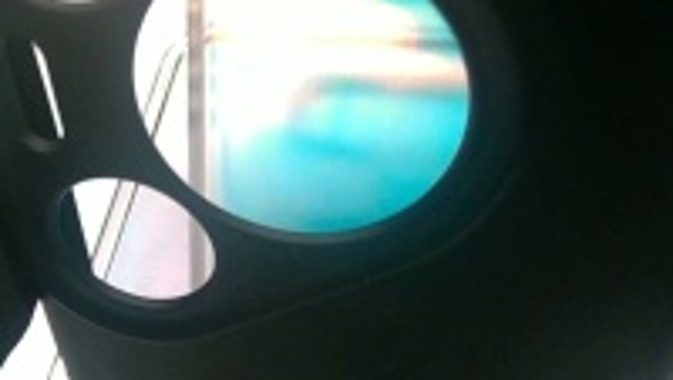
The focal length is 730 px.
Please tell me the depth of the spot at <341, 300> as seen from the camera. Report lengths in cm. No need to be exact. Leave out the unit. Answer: 8
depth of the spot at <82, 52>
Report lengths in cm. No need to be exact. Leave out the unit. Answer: 7
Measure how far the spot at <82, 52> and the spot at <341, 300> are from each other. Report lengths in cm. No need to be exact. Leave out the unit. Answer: 4
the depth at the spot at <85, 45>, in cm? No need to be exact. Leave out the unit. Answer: 7
